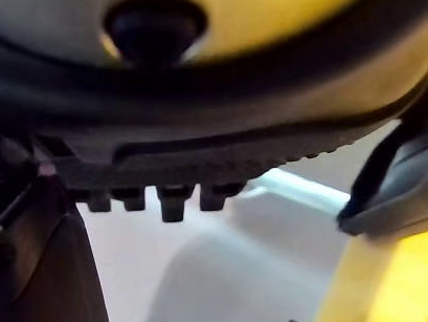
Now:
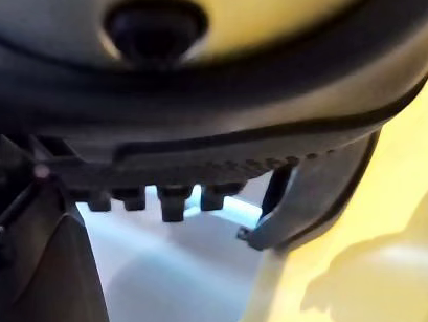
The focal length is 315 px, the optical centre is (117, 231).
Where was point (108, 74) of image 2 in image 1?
on the gripper
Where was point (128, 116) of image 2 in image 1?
on the gripper
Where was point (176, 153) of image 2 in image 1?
on the gripper
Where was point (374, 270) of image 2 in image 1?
out of view
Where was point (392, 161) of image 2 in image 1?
out of view
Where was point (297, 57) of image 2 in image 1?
on the gripper
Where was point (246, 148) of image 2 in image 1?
on the gripper
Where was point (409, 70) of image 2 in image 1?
on the gripper
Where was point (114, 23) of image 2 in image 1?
on the gripper
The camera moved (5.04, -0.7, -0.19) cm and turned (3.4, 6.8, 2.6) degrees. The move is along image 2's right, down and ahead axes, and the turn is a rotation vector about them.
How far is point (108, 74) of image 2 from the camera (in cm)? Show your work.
In image 1: it moves with the camera, so can't triangulate
Depth by eye: about 5.6 cm
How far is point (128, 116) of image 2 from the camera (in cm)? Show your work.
In image 1: it moves with the camera, so can't triangulate
Depth by eye: about 5.9 cm
